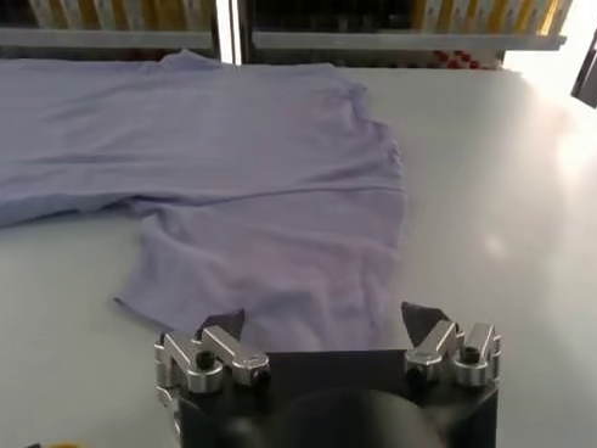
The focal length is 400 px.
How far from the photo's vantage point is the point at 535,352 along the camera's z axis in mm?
213

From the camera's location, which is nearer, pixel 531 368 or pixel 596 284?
pixel 531 368

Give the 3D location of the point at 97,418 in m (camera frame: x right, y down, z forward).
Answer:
(-0.091, 0.088, 0.183)

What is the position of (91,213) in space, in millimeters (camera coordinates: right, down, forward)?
(-155, -8, 304)

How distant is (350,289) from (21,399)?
0.18m

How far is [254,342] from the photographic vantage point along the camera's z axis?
8.51 inches

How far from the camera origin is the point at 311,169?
0.36 m

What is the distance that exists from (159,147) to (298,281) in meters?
0.22

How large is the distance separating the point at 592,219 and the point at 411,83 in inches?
12.73

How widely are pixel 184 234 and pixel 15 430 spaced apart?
141mm

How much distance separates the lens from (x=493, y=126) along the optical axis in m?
0.45

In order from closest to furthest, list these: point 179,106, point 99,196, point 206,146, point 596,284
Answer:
point 596,284 → point 99,196 → point 206,146 → point 179,106

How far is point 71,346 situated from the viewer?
8.38 inches

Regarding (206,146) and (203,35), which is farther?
(203,35)

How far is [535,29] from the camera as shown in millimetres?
1102

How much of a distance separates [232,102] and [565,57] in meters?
1.89

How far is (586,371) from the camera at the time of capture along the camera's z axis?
0.20m

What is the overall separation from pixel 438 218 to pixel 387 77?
342mm

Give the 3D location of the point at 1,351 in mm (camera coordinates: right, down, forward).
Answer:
(-153, 66, 210)

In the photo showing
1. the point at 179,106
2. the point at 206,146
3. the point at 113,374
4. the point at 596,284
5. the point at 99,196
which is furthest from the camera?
the point at 179,106

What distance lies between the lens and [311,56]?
51.94 inches

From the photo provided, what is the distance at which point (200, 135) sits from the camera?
1.334ft

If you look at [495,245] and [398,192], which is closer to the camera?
[495,245]
